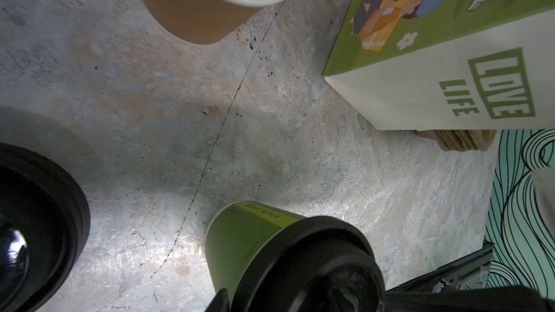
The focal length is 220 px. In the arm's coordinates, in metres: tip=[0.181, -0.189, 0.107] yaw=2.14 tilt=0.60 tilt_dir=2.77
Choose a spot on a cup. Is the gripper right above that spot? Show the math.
Cup: at (200, 11)
Going straight down, the gripper lands at: (273, 301)
Gap right in the picture ~ -0.018 m
Gap up in the picture ~ 0.121 m
Picture right, in the arm's axes = (cos(yaw), sin(yaw)) = (cos(2.14), sin(2.14)) = (-0.539, 0.842)
Picture up, in the arm's axes = (-sin(yaw), cos(yaw)) = (-0.842, -0.539)
Move = gap right * picture right + gap up * picture up = -0.018 * (-0.539, 0.842) + 0.121 * (-0.842, -0.539) = (-0.092, -0.080) m
New position = tip + move = (0.181, -0.189) + (-0.092, -0.080) = (0.089, -0.269) m
Length of the move = sqrt((-0.092)**2 + (-0.080)**2) = 0.122 m
Lined up (within 0.02 m)? 0.122 >= 0.02, so no
